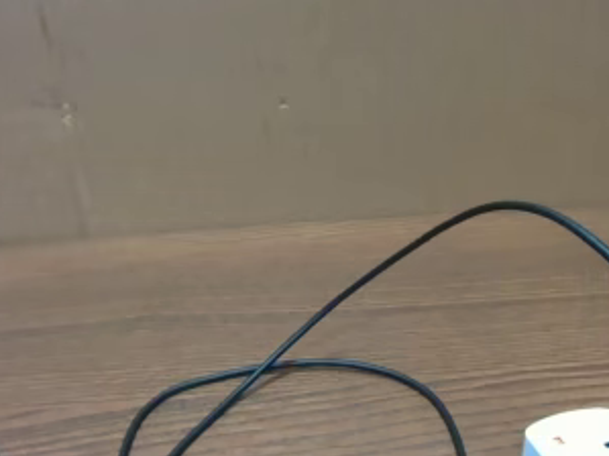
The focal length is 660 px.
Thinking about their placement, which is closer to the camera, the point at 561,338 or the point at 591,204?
the point at 561,338

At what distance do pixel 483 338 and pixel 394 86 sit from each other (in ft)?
0.837

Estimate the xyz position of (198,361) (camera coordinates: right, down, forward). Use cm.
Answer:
(-7.0, 9.0, 44.7)

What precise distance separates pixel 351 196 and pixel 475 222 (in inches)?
4.76

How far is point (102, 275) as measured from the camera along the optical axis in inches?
22.41

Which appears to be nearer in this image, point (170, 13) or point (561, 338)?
point (561, 338)

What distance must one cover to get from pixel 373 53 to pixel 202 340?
0.292 metres

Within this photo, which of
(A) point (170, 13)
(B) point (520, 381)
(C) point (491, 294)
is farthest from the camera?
(A) point (170, 13)

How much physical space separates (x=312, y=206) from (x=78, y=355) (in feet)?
0.863

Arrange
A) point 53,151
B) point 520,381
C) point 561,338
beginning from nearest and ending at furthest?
point 520,381 < point 561,338 < point 53,151

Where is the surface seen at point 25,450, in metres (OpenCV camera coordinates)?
(-0.157, 0.126, 0.379)

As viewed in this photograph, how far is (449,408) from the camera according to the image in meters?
0.386

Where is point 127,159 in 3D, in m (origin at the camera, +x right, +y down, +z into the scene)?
(-0.160, -0.062, 0.617)

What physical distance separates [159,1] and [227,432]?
0.367 metres

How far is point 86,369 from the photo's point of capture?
447 mm

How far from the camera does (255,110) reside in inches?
23.68

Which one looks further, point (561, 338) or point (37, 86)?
point (37, 86)

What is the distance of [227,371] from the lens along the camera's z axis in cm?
42.9

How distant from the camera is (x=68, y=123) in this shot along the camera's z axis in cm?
60.3

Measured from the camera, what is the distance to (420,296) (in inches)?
19.85

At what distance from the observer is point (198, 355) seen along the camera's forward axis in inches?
17.80

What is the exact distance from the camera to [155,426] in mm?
390

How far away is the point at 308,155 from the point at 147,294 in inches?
7.68
